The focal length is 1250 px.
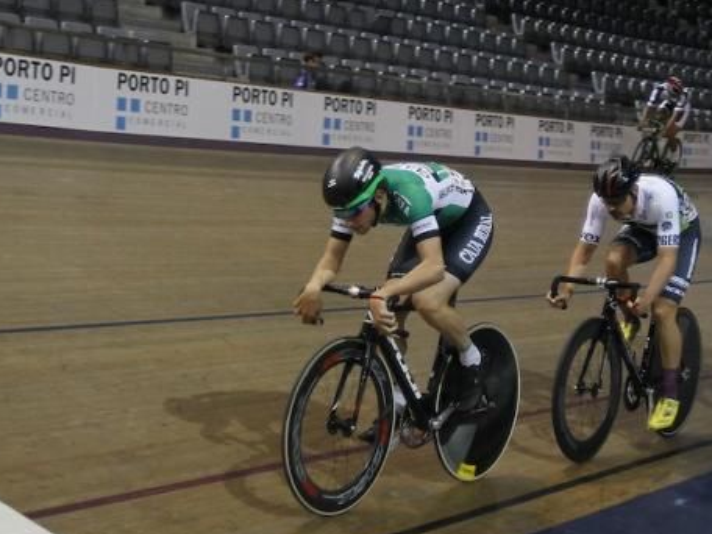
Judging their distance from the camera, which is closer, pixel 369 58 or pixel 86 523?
pixel 86 523

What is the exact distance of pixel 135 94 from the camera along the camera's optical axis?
1089 cm

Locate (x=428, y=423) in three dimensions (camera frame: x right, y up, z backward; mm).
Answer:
(228, -491, -3918)

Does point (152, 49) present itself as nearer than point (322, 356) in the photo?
No

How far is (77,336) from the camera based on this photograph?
5.05 meters

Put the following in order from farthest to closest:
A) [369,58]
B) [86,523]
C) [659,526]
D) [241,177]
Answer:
[369,58] > [241,177] > [659,526] > [86,523]

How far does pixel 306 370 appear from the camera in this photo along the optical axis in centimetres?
346

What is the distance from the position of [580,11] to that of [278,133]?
1044 centimetres

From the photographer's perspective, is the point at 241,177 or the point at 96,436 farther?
the point at 241,177

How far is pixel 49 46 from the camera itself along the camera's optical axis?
406 inches

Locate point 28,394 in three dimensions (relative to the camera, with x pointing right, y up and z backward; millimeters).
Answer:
(-1115, -433, -4295)

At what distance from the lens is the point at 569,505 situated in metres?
4.16

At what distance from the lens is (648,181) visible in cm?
488

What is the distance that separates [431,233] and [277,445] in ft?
3.58

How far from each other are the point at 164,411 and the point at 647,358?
198 cm

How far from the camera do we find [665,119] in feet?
29.8

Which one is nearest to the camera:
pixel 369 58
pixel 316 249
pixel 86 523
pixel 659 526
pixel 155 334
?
pixel 86 523

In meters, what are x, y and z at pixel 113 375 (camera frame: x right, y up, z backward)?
(-0.90, -0.40, -4.69)

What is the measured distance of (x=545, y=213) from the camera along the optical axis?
11584mm

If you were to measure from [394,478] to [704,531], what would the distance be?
3.35 feet

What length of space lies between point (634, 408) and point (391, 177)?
1.82 meters

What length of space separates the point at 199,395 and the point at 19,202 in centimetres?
310

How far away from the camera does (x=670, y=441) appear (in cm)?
516
